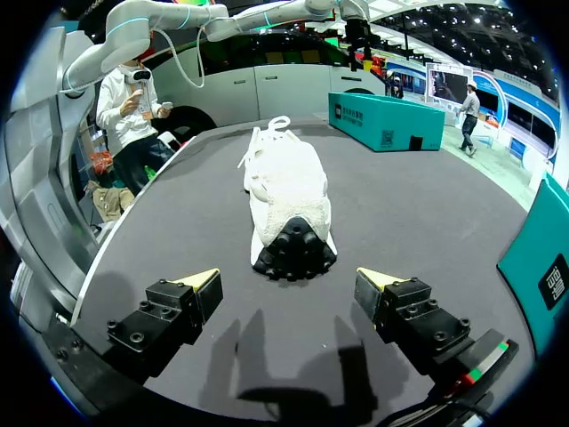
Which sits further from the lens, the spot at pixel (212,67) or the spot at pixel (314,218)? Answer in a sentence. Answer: Comparing how far the spot at pixel (314,218) and the spot at pixel (212,67) are from the camera, the farther is the spot at pixel (212,67).
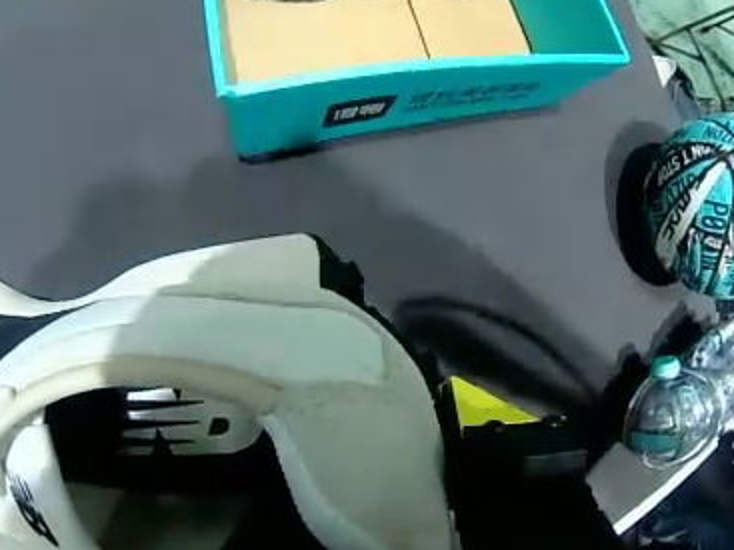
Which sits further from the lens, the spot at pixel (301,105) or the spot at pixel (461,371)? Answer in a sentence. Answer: Comparing how far the spot at pixel (461,371) and the spot at pixel (301,105) are from the camera, the farther is the spot at pixel (461,371).
